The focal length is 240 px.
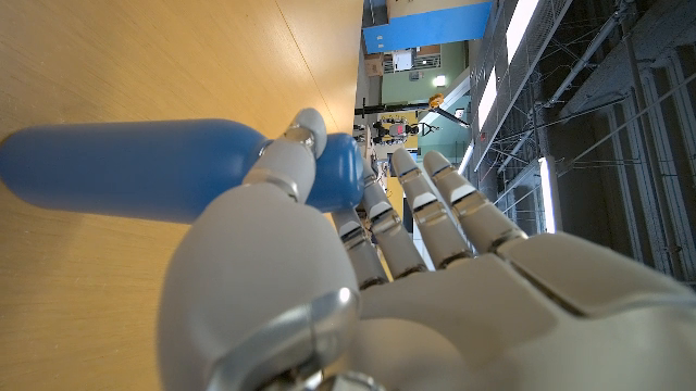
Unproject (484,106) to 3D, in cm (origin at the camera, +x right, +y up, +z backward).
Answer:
(259.8, 179.1, -465.5)

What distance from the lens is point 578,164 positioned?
355.0 cm

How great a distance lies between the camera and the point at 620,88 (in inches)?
119.44

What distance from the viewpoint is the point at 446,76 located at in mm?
5236

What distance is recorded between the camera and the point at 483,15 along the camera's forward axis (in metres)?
4.72

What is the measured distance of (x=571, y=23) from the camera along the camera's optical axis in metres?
3.55

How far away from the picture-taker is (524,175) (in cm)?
419.3

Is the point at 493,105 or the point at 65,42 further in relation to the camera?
the point at 493,105

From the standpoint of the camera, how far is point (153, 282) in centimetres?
29.2

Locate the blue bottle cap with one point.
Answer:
(339, 172)

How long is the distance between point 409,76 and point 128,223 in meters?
6.05

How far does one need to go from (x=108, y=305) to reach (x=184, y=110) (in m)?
0.23

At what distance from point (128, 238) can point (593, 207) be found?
5020mm

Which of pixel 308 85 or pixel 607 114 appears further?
pixel 607 114

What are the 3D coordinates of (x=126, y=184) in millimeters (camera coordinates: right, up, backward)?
(-137, 14, -149)

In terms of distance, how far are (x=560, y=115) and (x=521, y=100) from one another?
629 mm

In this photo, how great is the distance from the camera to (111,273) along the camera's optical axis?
25.0 centimetres

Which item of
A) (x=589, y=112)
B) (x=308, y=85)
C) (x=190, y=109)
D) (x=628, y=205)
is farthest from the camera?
(x=589, y=112)
